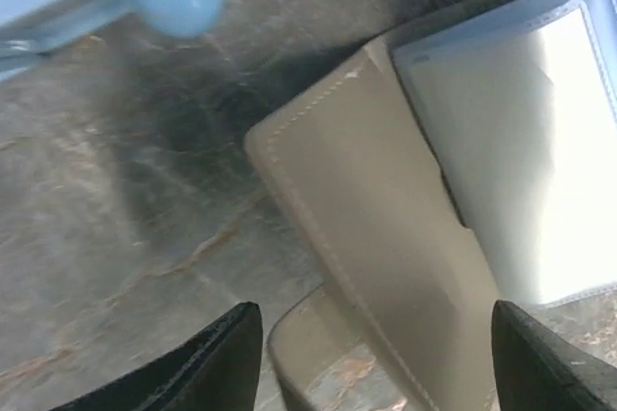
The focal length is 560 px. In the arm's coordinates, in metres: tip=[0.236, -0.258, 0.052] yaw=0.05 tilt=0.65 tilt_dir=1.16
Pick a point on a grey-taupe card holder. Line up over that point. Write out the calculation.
Grey-taupe card holder: pixel (344, 164)
Where the gripper would land: (375, 313)
Error right in the picture ≈ -0.007 m
Error up in the picture ≈ 0.040 m
Picture right, in the arm's axes = (cos(yaw), sin(yaw)) = (cos(0.05), sin(0.05)) = (0.999, 0.050)
Picture up, in the arm's axes = (-sin(yaw), cos(yaw)) = (-0.050, 0.999)
Move = error right × picture right + error up × picture up = -0.007 × (0.999, 0.050) + 0.040 × (-0.050, 0.999) = (-0.009, 0.040) m
Goal = tip + move = (0.236, -0.258) + (-0.009, 0.040) = (0.227, -0.218) m
Distance to move = √((-0.009)² + 0.040²) = 0.041 m
Lined up already (within 0.02 m)? 0.041 ≥ 0.02, so no
